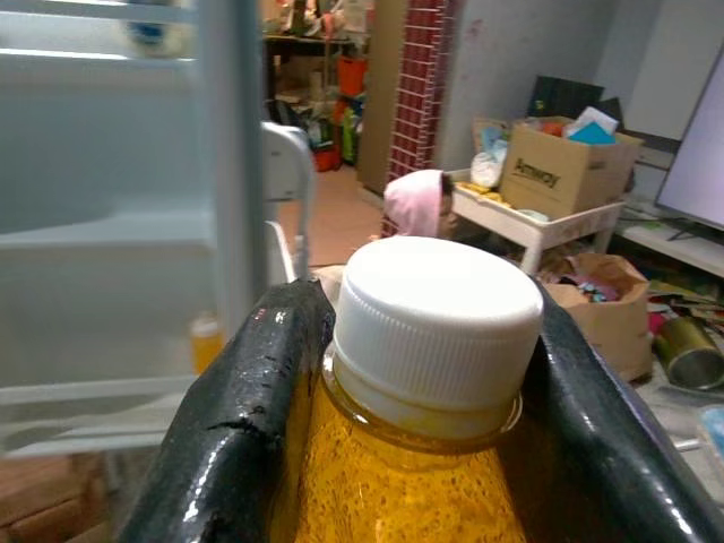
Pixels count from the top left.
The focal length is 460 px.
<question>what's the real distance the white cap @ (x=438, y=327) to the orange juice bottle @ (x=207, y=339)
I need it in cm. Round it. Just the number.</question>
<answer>65</answer>
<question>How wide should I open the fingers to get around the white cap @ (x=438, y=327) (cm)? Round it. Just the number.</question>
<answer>3</answer>
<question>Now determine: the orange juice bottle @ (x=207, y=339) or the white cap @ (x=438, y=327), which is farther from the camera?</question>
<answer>orange juice bottle</answer>
